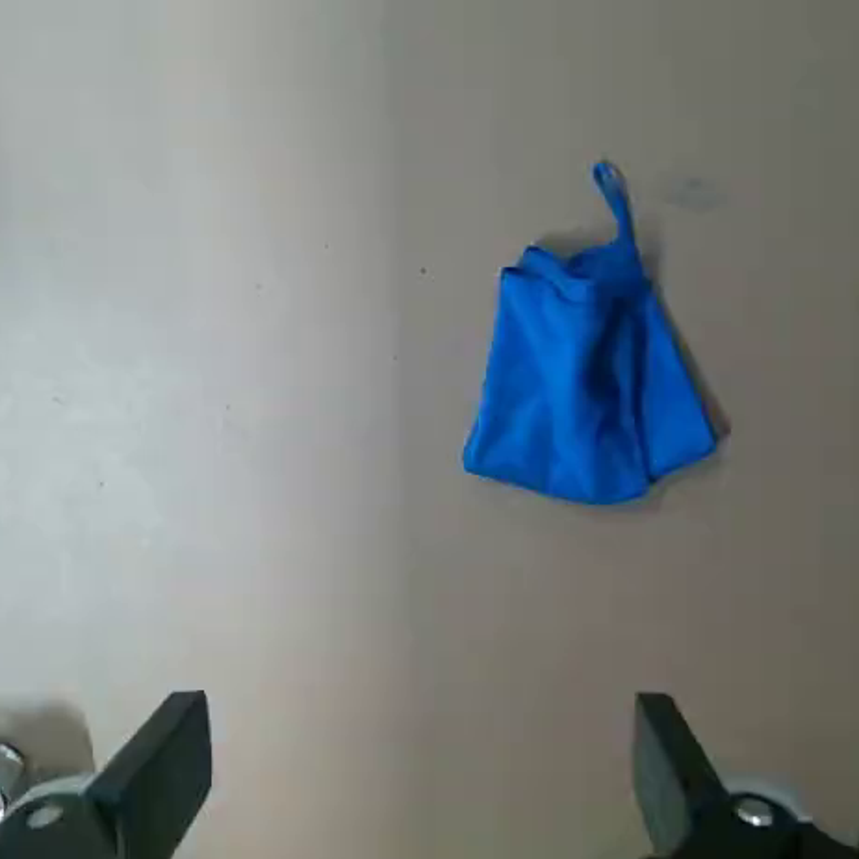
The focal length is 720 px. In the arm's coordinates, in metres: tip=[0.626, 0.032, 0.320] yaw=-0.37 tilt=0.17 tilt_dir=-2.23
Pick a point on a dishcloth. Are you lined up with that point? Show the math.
Dishcloth: pixel (585, 381)
Where the gripper would land: (477, 401)
Offset right in the image ≈ 0.064 m
Offset up in the image ≈ 0.016 m
Image right, in the arm's axes = (cos(yaw), sin(yaw)) = (cos(-0.37), sin(-0.37)) = (0.932, -0.362)
Image up, in the arm's axes = (-sin(yaw), cos(yaw)) = (0.362, 0.932)
Move = offset right × image right + offset up × image up = 0.064 × (0.932, -0.362) + 0.016 × (0.362, 0.932) = (0.065, -0.008) m
Goal = tip + move = (0.626, 0.032) + (0.065, -0.008) = (0.691, 0.024) m
Distance to move = √(0.065² + (-0.008)²) = 0.065 m
Lined up (within 0.02 m)? 0.065 ≥ 0.02, so no
